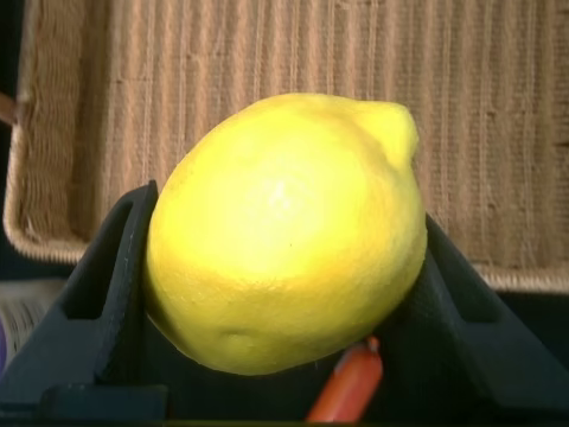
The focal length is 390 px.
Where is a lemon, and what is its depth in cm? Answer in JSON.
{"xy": [287, 244], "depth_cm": 7.2}
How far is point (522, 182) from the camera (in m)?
0.280
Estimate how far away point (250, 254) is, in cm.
7.3
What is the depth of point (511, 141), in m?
0.283
